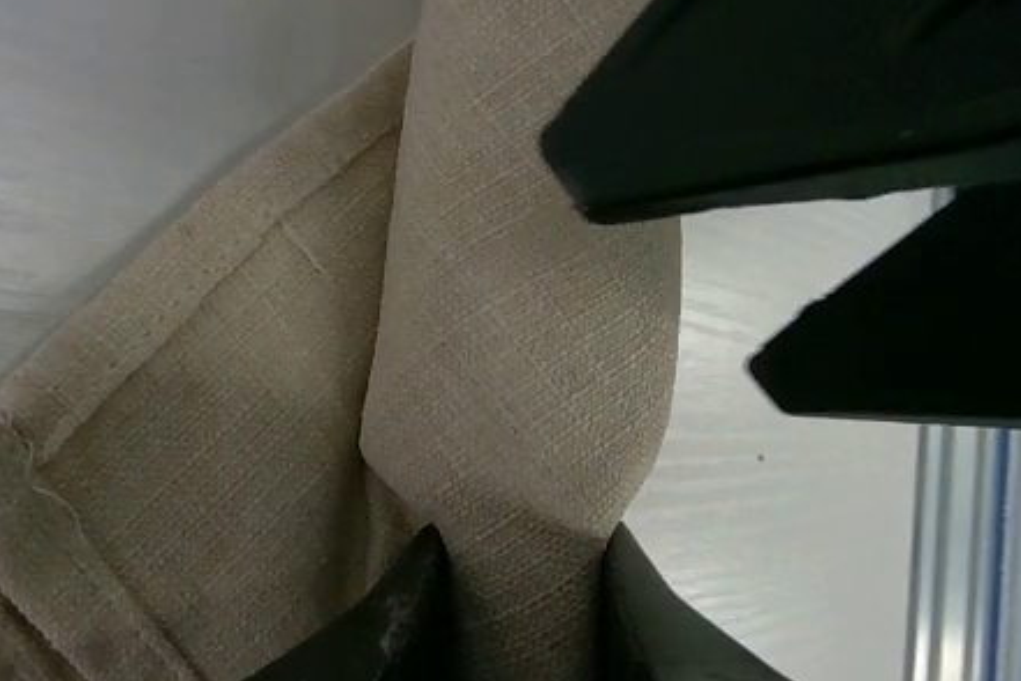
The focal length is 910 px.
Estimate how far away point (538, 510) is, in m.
0.129
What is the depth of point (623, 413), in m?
0.131
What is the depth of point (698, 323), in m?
0.209
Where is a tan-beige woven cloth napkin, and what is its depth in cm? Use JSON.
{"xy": [383, 339], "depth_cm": 13.8}
